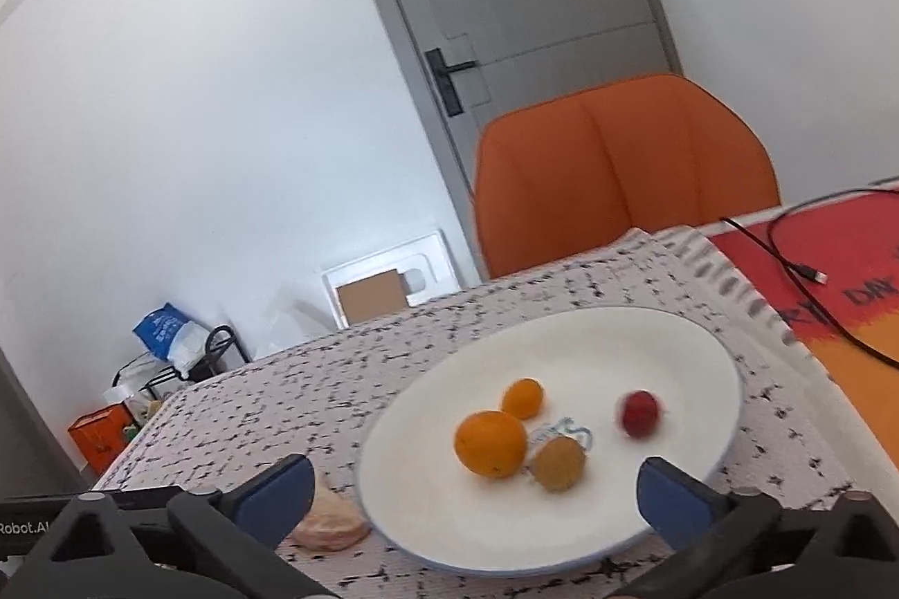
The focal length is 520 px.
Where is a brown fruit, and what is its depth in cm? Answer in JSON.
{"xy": [559, 463], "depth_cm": 24.5}
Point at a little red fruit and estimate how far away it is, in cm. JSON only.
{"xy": [640, 413], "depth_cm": 25.2}
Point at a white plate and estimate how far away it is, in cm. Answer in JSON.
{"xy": [701, 351], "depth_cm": 26.2}
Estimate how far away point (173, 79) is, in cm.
151.6
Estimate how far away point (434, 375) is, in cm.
34.2
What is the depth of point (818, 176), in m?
0.940
